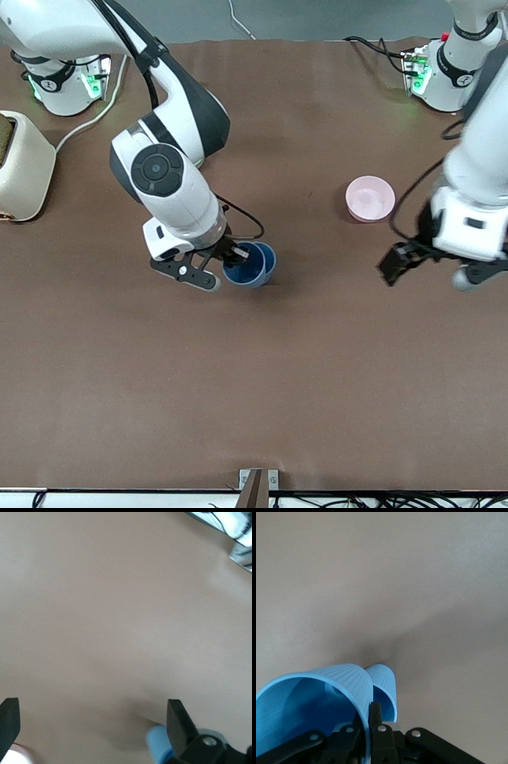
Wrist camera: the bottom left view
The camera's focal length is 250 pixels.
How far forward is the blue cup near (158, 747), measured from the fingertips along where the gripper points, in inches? 11.2 in
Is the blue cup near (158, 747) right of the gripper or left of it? right
